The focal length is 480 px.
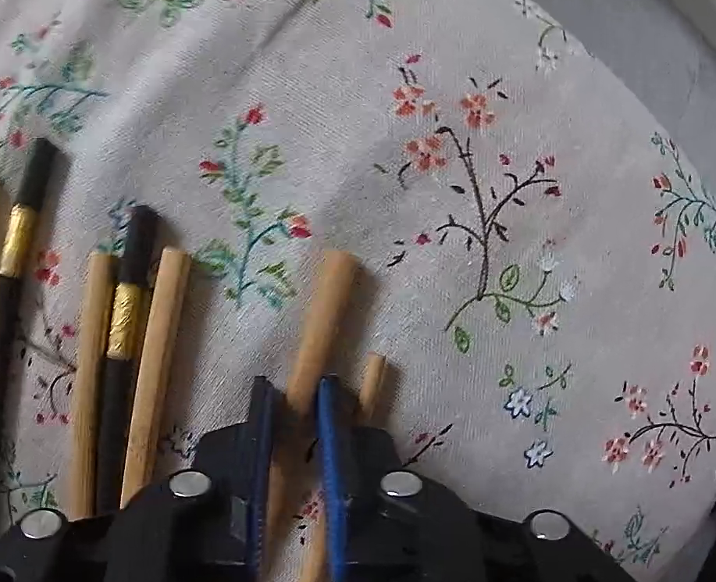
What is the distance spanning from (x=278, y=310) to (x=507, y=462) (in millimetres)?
72

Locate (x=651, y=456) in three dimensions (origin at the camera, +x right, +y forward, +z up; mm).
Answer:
(92, 123, -51)

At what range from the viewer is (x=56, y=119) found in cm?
10.5

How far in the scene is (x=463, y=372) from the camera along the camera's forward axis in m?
0.117

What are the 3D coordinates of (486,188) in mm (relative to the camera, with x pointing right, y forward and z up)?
(33, 117, 25)

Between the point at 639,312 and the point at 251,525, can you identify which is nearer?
the point at 251,525

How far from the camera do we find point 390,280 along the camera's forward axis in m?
0.115

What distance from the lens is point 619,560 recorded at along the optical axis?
0.123m

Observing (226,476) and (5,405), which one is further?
(5,405)

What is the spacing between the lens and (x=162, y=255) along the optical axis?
10.4 centimetres

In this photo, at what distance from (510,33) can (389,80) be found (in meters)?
0.041

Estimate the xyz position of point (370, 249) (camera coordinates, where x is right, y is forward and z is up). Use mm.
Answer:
(3, 114, 10)

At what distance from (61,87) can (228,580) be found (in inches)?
4.92

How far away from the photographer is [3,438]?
0.103m

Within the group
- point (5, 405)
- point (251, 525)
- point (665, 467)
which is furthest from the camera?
point (665, 467)

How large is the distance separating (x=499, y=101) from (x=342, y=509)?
104mm

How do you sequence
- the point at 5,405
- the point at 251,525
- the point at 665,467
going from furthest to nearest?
the point at 665,467 > the point at 5,405 > the point at 251,525

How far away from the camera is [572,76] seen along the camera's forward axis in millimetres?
120

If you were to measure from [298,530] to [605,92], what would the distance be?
0.148 metres

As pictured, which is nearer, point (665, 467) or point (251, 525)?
point (251, 525)

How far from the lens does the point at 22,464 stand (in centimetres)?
10.4

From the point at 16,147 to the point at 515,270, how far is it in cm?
13.8

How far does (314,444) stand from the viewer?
0.112m
